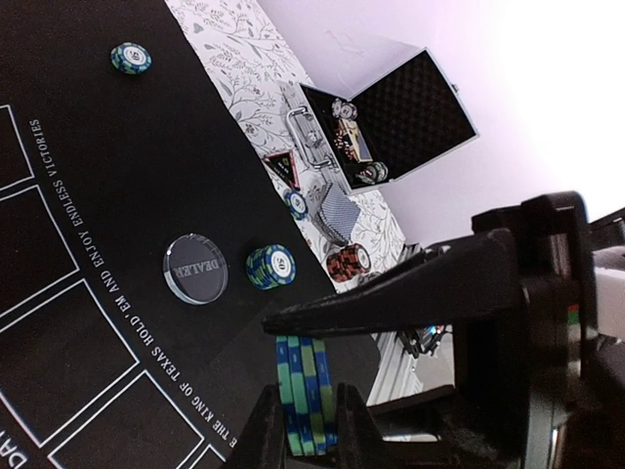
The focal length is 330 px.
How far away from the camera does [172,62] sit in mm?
339

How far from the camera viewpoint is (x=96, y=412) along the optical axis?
0.526 ft

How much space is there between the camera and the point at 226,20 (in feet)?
1.567

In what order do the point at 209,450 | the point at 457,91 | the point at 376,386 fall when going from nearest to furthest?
the point at 209,450 → the point at 376,386 → the point at 457,91

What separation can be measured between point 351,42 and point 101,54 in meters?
0.541

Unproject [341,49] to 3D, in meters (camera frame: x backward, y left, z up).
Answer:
(-0.658, -0.071, 0.399)

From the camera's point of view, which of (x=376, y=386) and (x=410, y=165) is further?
(x=410, y=165)

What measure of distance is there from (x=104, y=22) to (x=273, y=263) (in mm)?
327

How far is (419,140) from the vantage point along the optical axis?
615 millimetres

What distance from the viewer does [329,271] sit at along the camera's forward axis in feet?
1.406

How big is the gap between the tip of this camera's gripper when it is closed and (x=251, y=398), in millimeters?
196

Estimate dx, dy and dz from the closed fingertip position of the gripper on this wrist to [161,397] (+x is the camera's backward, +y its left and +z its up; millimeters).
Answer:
(-108, 106, -67)

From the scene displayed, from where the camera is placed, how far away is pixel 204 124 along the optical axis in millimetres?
345

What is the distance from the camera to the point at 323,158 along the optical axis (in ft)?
1.640

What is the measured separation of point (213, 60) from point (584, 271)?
467 mm

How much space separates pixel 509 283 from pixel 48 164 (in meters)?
0.280

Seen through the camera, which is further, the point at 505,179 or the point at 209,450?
the point at 505,179

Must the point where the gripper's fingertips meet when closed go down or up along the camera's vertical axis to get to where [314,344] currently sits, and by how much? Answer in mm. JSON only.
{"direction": "up", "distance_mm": 19}

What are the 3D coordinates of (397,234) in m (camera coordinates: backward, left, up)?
(-0.683, -0.186, -0.007)

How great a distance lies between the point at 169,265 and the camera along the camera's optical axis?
24.6 centimetres

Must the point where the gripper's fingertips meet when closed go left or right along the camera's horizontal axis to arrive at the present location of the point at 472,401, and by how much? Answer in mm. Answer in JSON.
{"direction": "right", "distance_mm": 58}

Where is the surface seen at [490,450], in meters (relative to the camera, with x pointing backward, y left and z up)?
(-0.071, -0.052, -0.063)

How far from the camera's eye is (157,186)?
27.0cm

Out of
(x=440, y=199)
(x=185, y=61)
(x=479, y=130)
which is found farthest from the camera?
(x=440, y=199)

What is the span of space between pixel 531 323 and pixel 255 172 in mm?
350

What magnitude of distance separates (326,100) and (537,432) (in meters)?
0.603

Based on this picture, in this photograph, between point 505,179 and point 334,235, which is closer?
point 334,235
